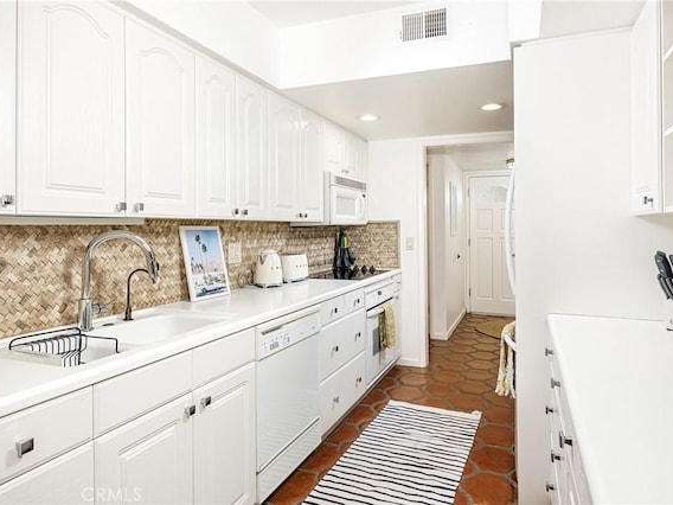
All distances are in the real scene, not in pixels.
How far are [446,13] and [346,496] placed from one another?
101 inches

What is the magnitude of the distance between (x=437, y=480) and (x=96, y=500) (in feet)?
5.43

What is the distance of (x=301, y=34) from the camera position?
277 cm

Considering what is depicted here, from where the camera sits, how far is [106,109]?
1.71 metres

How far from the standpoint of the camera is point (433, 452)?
2642 millimetres

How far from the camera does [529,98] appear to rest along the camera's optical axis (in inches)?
80.0

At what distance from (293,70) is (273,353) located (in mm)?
1724

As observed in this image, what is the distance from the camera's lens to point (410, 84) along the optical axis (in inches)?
107

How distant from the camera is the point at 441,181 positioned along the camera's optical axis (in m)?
5.29

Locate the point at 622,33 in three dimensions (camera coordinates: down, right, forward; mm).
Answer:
(-919, 1204, 1886)

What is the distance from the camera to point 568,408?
43.5 inches

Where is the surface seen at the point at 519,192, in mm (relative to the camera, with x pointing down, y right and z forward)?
(-275, 843, 2072)

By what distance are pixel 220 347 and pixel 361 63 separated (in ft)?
5.88

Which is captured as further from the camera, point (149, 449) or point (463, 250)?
point (463, 250)

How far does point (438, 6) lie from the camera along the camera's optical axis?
2.47 metres

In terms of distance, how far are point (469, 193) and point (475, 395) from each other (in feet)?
13.2

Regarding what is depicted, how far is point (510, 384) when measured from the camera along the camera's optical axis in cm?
229

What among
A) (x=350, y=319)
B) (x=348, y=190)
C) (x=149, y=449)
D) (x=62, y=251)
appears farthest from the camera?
(x=348, y=190)

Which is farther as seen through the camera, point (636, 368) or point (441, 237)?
point (441, 237)

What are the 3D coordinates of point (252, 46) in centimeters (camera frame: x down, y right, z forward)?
(-114, -46, 253)

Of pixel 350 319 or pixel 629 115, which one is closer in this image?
pixel 629 115

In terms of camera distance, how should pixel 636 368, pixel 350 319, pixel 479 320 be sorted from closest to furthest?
1. pixel 636 368
2. pixel 350 319
3. pixel 479 320

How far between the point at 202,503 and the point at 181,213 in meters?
1.20
